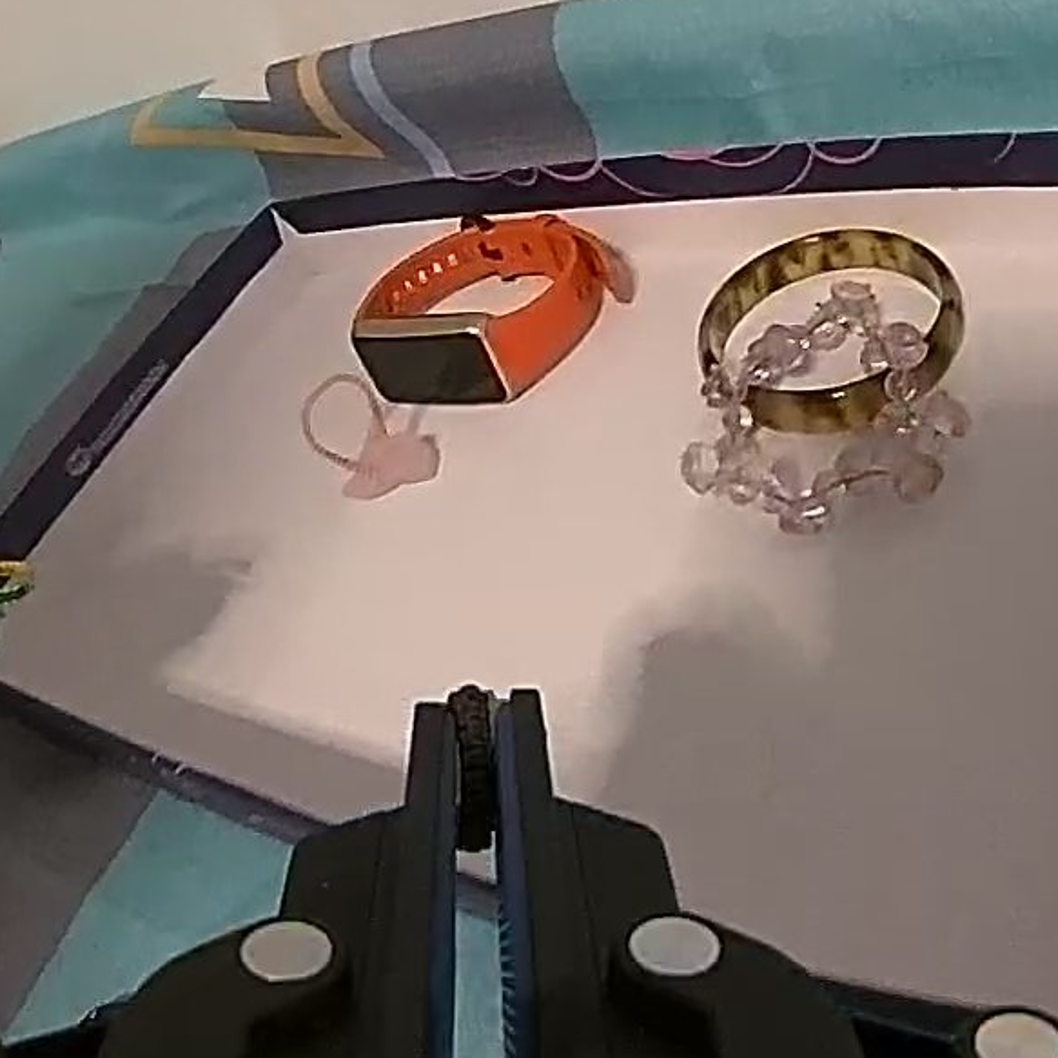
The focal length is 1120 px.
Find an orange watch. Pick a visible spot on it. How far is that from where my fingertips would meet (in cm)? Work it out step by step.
Where the fingertips would meet: at (474, 768), depth ≈ 12.9 cm
Orange watch: at (421, 356), depth ≈ 27.8 cm
Ahead = object depth − fingertip depth = 27.8 − 12.9 = 14.9 cm
Right of the fingertips ≈ -1.2 cm
Down from the fingertips ≈ -6.3 cm
Straight-line distance = √(ahead² + right² + down²) = √(14.9² + (-1.2)² + (-6.3)²) = 16.2 cm
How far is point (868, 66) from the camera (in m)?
0.29
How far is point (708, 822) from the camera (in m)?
0.18
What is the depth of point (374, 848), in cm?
9.4
